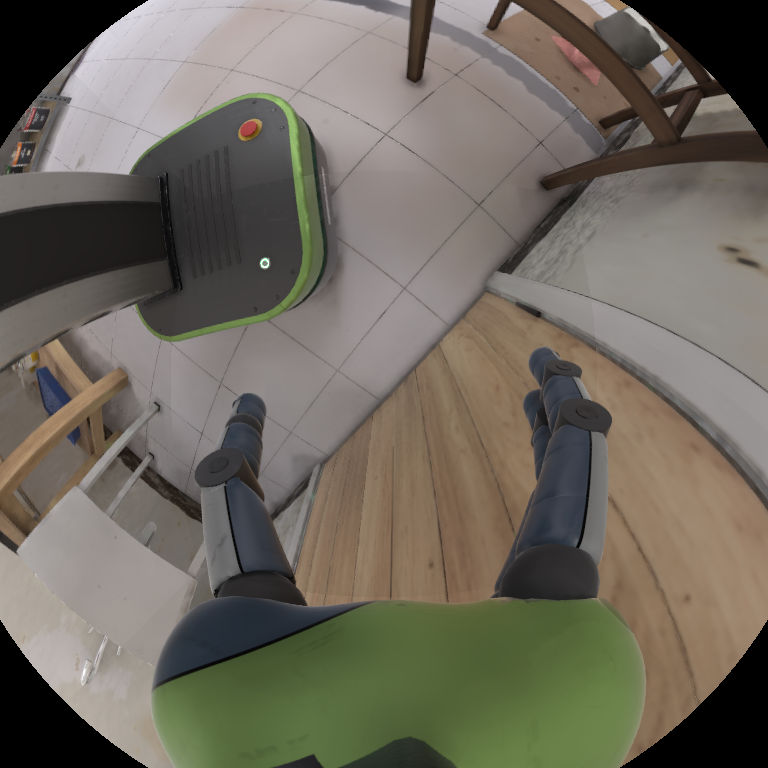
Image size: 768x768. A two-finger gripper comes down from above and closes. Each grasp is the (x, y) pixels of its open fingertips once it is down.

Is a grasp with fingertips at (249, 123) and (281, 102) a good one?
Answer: No

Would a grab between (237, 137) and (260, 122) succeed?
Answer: Yes

